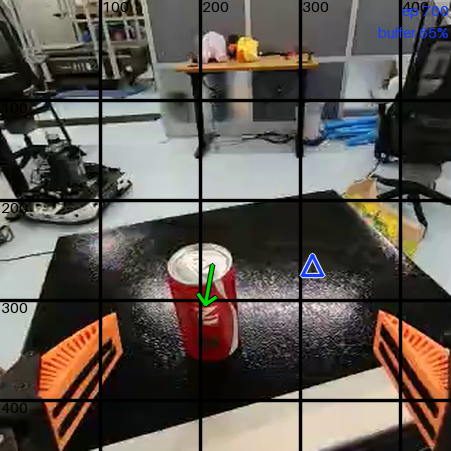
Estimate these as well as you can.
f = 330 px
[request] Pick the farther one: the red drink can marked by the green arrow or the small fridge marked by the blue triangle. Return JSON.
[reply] {"value": "small fridge"}
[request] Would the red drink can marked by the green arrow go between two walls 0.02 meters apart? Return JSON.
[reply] {"value": false}
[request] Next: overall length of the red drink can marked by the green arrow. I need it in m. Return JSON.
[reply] {"value_m": 0.11}
